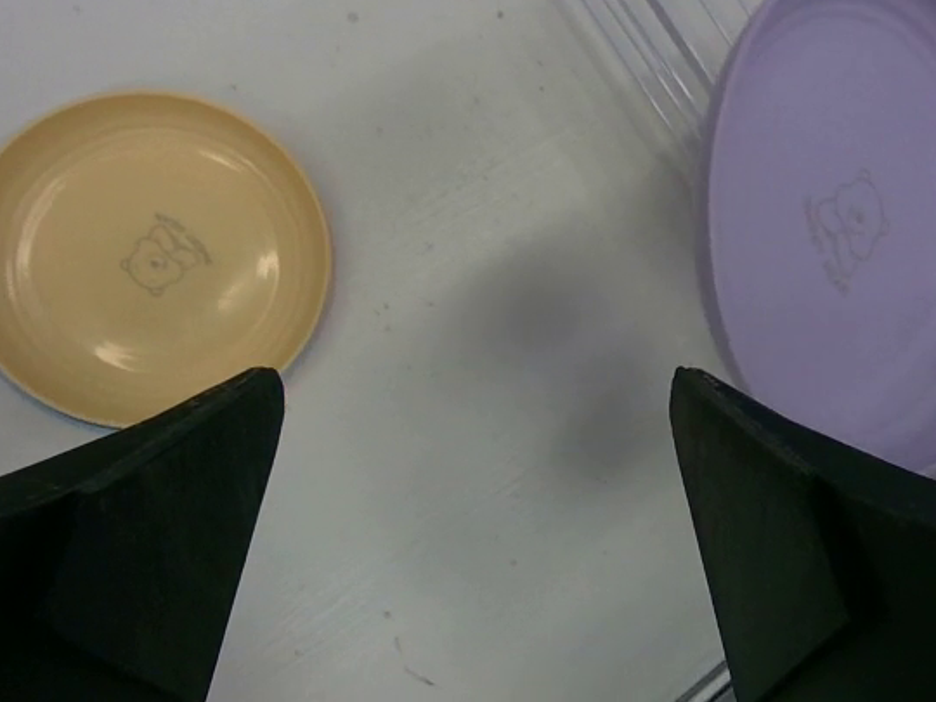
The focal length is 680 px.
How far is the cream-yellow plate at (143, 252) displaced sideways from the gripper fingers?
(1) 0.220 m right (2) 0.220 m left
(2)

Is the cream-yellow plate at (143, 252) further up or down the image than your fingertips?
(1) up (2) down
(1)

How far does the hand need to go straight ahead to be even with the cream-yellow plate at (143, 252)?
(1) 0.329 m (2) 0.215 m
(2)

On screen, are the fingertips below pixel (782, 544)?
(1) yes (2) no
(2)

